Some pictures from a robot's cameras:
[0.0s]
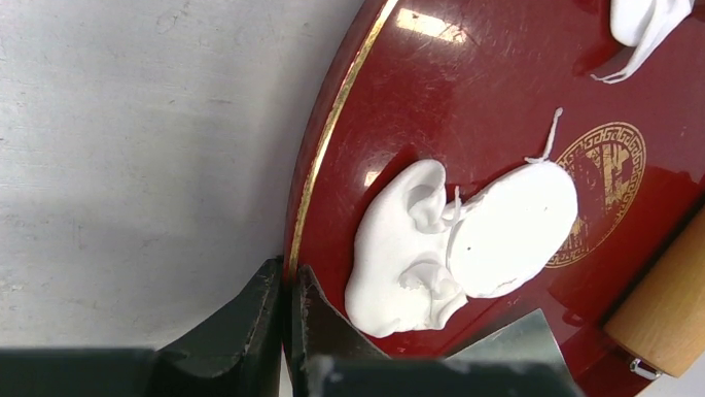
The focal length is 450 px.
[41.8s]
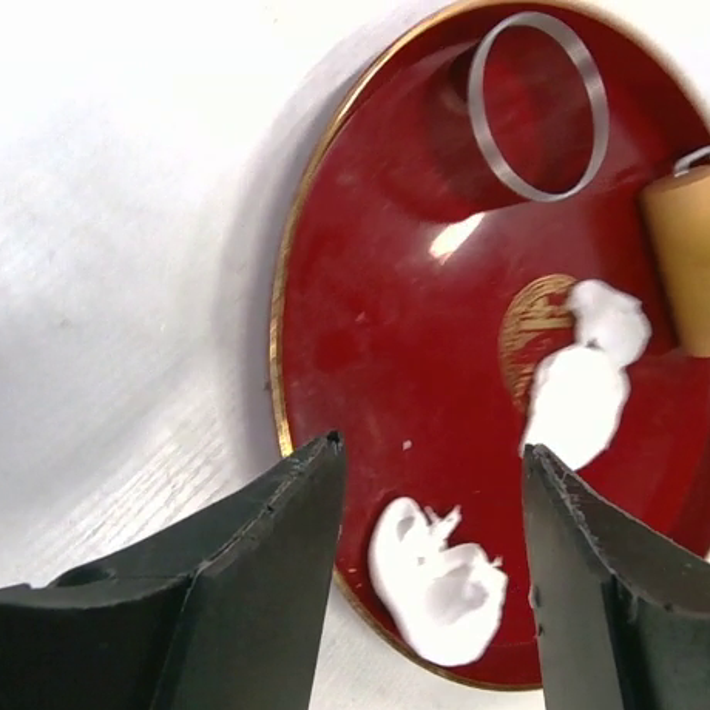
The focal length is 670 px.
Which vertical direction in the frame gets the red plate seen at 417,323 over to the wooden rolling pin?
Up.
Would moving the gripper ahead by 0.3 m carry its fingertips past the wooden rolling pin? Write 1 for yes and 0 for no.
1
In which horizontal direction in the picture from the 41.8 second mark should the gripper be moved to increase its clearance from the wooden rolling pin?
Left.
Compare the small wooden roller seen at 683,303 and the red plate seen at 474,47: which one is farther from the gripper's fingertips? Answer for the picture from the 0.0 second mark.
The small wooden roller.
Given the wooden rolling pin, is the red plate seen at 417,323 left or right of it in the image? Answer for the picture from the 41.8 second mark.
Left.
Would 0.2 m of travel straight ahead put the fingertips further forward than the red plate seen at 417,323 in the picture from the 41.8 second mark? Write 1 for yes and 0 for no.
1
